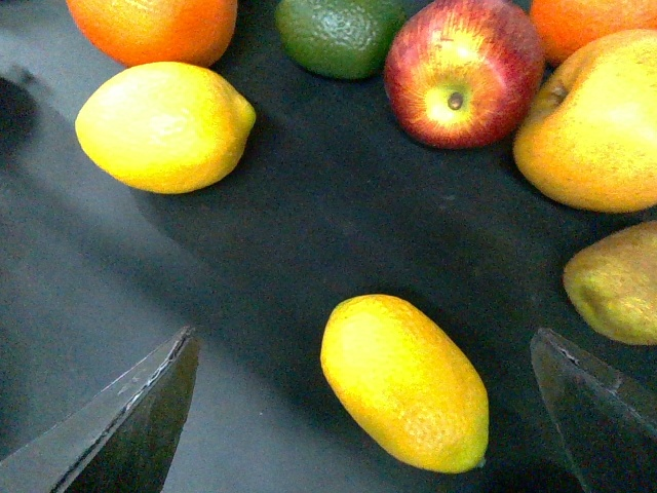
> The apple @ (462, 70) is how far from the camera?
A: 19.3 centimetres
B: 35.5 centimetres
A
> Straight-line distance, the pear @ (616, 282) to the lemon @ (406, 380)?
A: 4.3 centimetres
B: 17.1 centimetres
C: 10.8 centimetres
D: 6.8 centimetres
C
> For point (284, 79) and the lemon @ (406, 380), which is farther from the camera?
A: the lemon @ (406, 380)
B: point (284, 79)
B
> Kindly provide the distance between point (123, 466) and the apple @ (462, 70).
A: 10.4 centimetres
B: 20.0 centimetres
B
